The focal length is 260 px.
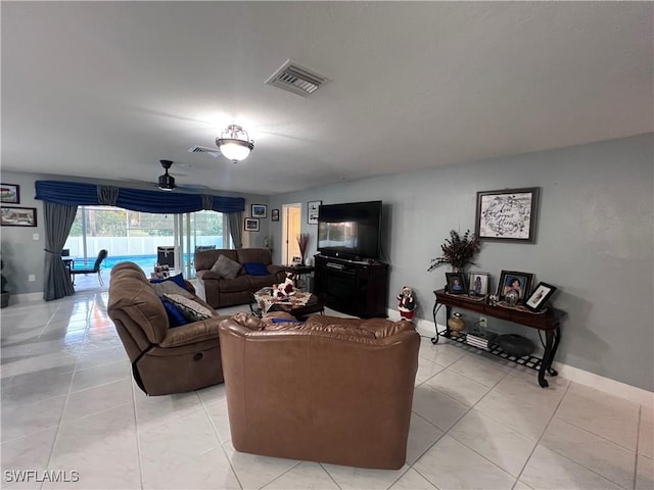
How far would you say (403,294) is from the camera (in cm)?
383

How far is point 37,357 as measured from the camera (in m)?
2.74

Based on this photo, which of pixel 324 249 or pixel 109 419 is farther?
pixel 324 249

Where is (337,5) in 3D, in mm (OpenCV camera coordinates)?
(43, -959, 1058)

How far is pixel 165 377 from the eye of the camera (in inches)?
83.0

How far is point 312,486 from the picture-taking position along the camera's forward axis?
4.79ft

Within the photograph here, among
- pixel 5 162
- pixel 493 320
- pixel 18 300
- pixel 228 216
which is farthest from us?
pixel 228 216

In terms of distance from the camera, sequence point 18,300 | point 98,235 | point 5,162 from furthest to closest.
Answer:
point 98,235 > point 18,300 > point 5,162

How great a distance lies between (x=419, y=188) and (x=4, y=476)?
4.46 metres

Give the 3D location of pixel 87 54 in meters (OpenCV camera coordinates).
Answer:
(-1.26, -1.00, 1.38)

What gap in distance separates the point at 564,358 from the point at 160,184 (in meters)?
5.20

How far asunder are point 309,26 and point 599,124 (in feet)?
7.87

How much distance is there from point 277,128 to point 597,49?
81.2 inches

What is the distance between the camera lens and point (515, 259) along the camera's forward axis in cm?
297

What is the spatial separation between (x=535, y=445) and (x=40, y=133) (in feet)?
16.4

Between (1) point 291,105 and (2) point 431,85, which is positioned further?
(1) point 291,105

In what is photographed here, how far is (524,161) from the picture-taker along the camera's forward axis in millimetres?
2877

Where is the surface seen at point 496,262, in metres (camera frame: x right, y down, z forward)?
(2.00, 0.21, 3.12)

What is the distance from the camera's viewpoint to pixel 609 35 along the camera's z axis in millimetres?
1171

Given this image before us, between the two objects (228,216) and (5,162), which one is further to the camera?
(228,216)

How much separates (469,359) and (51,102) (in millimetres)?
4427

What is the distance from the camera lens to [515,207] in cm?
293

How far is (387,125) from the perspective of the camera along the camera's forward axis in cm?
225
